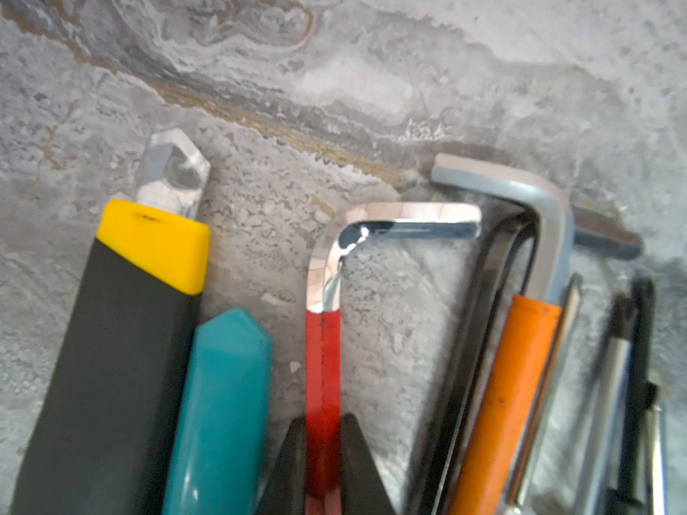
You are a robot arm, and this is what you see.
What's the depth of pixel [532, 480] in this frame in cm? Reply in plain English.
10.5 cm from the camera.

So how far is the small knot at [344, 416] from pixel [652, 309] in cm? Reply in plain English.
There isn't a small knot in this view.

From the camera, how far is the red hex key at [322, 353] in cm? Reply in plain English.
It's roughly 8.7 cm from the lens.

